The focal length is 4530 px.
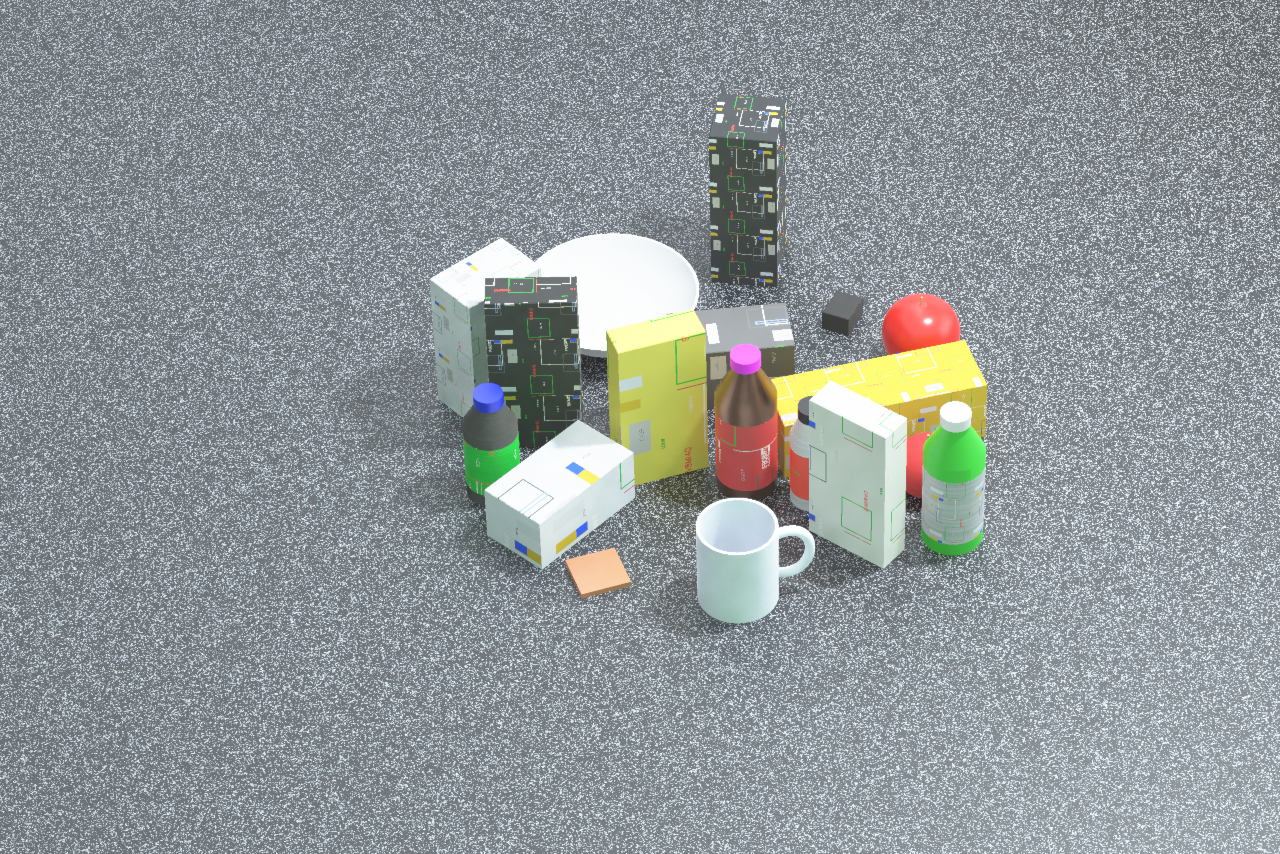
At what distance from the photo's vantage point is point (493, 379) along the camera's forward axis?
14.803 feet

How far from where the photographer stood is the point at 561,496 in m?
4.429

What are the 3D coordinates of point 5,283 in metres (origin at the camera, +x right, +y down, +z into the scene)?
(-0.669, -0.151, 4.782)

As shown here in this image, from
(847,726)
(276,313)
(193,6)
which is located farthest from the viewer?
(193,6)

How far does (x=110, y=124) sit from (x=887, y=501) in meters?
1.093

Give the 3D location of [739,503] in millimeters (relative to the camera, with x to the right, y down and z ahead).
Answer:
(96, 74, 4379)

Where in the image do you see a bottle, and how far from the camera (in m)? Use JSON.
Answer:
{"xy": [746, 428], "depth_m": 4.440}

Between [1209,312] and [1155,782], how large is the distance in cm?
67.0

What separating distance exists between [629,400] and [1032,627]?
1.487ft

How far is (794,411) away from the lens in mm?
4498

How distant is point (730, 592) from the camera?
14.288 ft

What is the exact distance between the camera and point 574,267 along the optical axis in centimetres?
474.4

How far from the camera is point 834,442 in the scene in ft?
14.334

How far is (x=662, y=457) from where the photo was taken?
4.515 metres

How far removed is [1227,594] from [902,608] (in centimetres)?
31.6

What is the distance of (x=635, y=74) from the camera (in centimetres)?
501.8

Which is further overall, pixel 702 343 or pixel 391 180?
pixel 391 180

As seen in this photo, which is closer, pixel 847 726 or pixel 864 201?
pixel 847 726
